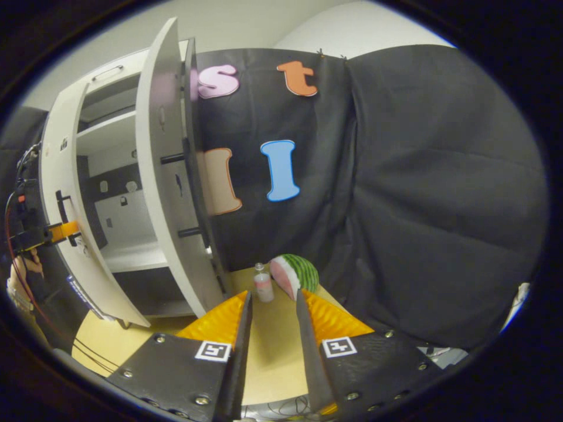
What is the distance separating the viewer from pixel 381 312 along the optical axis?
85.5 cm

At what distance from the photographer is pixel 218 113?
640mm

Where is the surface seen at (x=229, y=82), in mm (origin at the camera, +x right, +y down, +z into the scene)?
(-212, -635, 609)

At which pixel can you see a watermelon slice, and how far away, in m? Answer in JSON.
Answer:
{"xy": [295, 272], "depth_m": 0.673}

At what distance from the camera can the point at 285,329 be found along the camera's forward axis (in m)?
0.531

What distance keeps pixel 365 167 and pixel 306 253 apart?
1.955 ft

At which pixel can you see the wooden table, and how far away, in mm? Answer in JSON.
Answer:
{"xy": [268, 346], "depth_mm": 461}

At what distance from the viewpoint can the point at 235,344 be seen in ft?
0.227

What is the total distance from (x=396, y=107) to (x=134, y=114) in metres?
0.895

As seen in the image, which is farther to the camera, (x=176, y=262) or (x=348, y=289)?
(x=348, y=289)

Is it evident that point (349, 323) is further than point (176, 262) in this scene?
No

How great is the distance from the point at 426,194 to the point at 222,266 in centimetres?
73.9

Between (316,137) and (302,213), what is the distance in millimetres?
414

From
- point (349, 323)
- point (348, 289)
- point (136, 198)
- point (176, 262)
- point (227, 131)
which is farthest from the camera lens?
point (348, 289)

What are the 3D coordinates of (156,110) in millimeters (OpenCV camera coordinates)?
(-139, -132, 147)

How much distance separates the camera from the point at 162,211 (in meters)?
0.157

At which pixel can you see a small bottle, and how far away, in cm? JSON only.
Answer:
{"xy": [263, 284], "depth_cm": 66.1}

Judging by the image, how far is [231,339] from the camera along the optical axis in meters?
0.075

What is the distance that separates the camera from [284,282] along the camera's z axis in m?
0.701

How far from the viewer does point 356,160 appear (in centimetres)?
82.3
